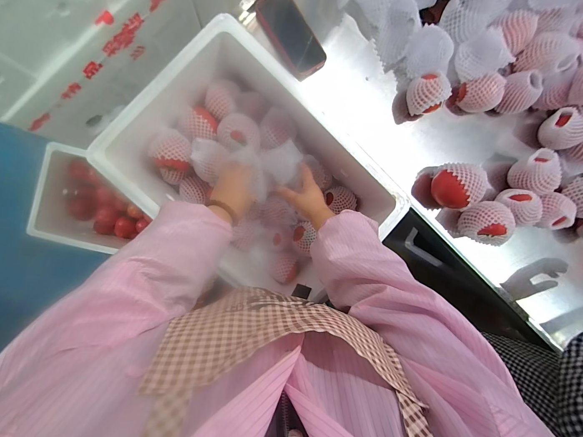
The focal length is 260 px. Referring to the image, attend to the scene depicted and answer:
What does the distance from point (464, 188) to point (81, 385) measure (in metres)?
0.61

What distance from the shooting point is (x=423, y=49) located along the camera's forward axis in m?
0.51

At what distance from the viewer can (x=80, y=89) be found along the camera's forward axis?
2.009ft

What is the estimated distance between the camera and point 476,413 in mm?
192

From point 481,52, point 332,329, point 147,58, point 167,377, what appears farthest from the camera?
point 147,58

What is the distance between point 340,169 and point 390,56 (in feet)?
0.85

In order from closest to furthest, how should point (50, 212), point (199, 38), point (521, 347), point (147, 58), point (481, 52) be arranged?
1. point (199, 38)
2. point (481, 52)
3. point (521, 347)
4. point (147, 58)
5. point (50, 212)

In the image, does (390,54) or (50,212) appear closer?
(390,54)

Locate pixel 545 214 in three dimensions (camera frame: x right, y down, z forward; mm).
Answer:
(527, -7, 539)

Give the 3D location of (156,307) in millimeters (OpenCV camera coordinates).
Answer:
(-152, 101, 294)

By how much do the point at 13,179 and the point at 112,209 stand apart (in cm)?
57.6

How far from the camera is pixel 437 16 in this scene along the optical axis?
0.54 meters

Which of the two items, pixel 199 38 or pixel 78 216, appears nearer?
pixel 199 38

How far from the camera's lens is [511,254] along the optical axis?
786 mm

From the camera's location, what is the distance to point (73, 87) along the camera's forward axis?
59.8 centimetres

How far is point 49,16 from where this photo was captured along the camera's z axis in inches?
18.38

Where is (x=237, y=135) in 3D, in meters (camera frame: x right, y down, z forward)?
(-0.114, -0.176, 0.551)

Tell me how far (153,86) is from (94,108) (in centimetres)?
35.5

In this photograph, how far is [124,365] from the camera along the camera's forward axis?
20.6 cm

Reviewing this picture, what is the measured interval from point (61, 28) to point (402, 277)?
749mm

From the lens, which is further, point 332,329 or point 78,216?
point 78,216

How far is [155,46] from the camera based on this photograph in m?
0.68

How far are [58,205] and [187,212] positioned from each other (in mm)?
1001
